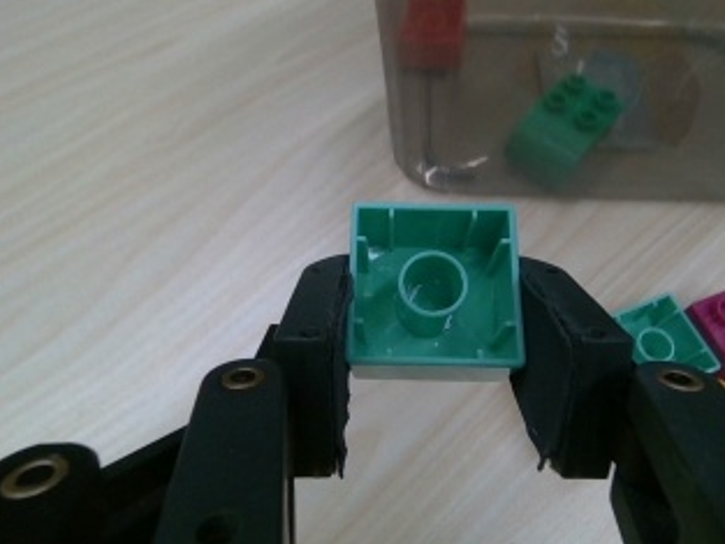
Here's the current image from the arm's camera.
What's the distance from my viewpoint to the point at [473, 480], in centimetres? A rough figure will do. Somewhere near 18 cm.
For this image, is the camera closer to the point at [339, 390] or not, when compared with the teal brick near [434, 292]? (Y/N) Y
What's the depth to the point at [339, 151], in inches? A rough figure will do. Its depth is about 10 in.
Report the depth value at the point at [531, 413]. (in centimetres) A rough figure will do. It's about 9 cm away.
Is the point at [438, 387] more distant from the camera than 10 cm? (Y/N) Y
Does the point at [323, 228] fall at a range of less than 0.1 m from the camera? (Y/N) N
